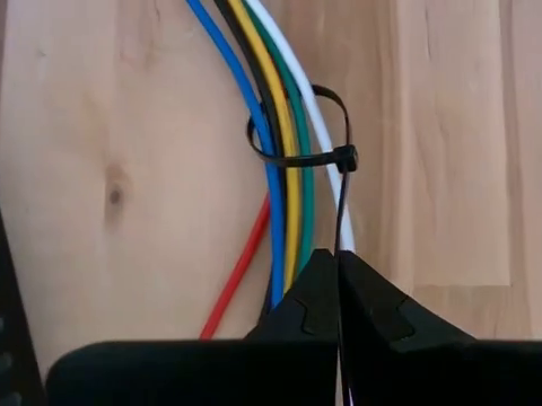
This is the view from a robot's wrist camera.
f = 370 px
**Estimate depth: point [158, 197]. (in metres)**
0.161 metres.

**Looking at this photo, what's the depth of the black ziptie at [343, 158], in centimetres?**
13.8 centimetres.

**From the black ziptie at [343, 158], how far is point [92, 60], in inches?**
4.7 inches.

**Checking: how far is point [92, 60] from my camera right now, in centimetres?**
16.9 centimetres.

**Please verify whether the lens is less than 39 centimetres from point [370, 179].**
Yes.

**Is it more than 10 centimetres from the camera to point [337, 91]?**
Yes.

